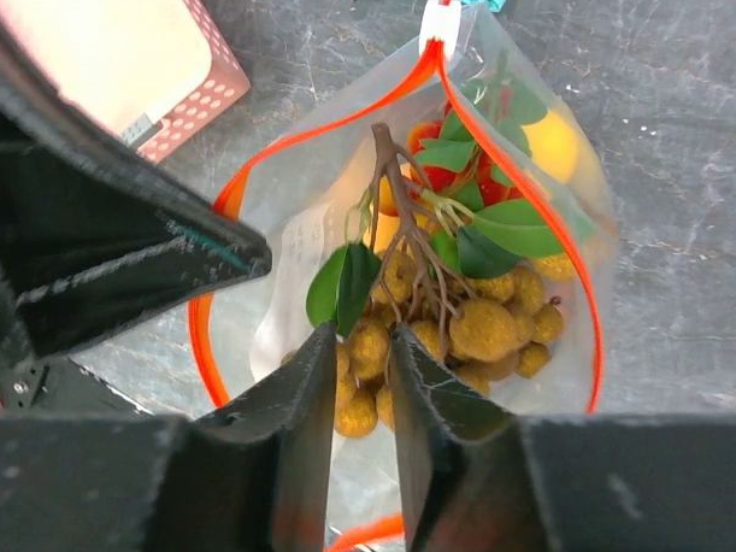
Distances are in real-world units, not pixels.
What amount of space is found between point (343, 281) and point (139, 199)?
79mm

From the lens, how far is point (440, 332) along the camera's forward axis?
0.695ft

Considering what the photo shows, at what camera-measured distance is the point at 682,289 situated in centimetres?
34.2

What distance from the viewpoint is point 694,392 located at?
1.142ft

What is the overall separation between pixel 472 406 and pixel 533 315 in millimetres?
158

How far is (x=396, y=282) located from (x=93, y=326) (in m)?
0.13

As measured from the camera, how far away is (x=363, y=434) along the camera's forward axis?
0.23 m

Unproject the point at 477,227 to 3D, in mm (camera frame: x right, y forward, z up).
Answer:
(44, 189, 20)

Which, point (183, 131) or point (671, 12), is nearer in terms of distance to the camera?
point (671, 12)

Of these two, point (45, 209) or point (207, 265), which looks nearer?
point (45, 209)

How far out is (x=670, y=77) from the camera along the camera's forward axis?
0.33 metres

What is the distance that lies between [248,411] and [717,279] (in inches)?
14.78

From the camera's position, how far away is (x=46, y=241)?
0.413 ft

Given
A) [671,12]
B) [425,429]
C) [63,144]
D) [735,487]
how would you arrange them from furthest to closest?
1. [671,12]
2. [63,144]
3. [425,429]
4. [735,487]

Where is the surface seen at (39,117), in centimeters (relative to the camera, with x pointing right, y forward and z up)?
(-7.2, 10.2, 3.5)

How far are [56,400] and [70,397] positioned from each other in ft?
0.06

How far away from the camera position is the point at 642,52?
330mm

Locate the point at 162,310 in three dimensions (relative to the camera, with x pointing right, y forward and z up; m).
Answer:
(-0.068, 0.154, -0.011)

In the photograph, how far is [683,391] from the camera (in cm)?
35.0

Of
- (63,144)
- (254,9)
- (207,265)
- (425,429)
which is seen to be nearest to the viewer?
(425,429)

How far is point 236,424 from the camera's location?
2.84 inches

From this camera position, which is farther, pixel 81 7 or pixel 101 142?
pixel 81 7

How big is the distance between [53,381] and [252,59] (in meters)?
0.37
